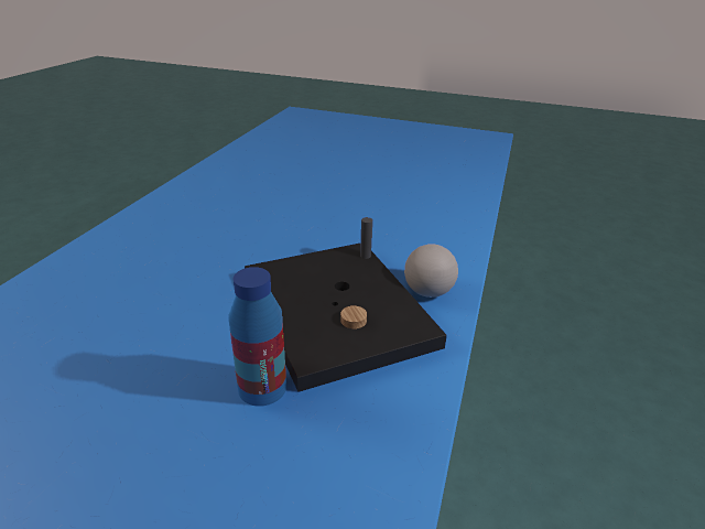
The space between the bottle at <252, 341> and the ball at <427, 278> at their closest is 19 cm.
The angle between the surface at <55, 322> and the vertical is 90°.
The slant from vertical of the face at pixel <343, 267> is 90°.
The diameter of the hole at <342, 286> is 2 cm.
